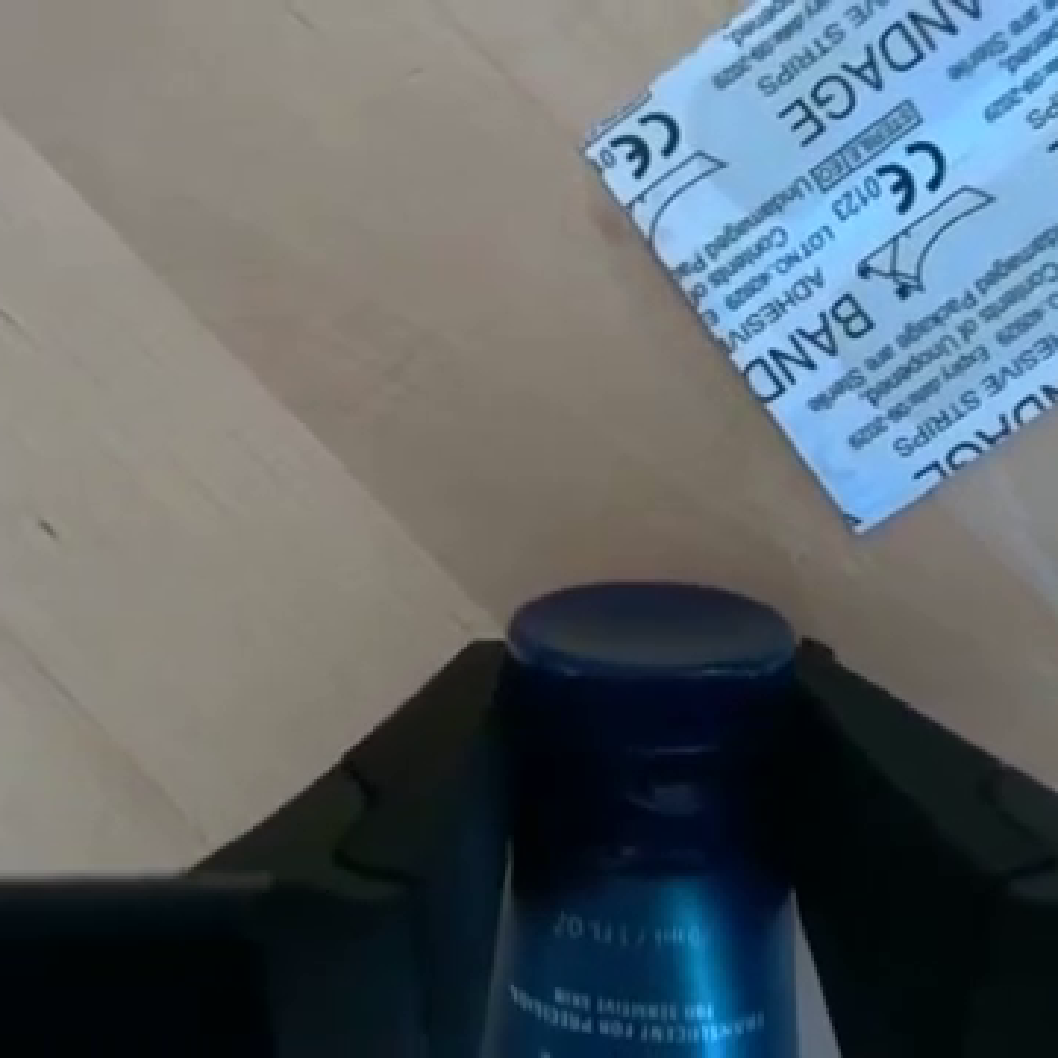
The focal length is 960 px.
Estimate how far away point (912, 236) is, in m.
0.11
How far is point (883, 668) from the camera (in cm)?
11.1
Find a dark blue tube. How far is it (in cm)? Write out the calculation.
Pixel: (642, 953)
Opposite edges: (515, 821), (768, 821)
Size in the image = 768 - 515 = 253 px
Actual size ≈ 2.4 cm
Depth = focal length * actual size / size in the image = 960 * 2.4 / 253 = 9.1 cm
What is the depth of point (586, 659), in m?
0.09
